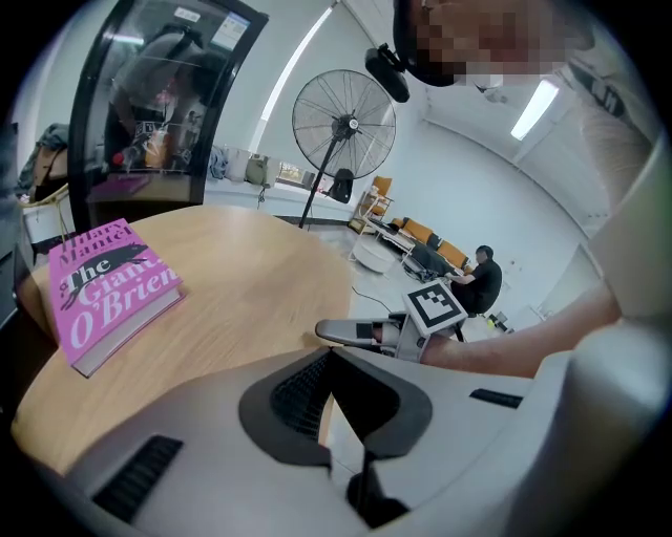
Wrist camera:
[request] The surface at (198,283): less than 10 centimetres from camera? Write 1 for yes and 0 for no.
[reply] 0
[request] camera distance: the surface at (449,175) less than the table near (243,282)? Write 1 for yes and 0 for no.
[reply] 0
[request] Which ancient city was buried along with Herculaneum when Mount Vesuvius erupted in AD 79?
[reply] Pompeii was buried by the eruption of Mount Vesuvius in AD 79.
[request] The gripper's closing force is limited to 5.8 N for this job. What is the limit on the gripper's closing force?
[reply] 5.8 N
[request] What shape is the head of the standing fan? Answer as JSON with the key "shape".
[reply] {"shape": "round"}
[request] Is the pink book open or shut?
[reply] Shut
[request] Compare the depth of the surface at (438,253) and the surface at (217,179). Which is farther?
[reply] The surface at (438,253).
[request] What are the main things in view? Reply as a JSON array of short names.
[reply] ["book", "wooden table", "standing fan", "seated person", "black and white square marker", "gripper", "ceiling light"]
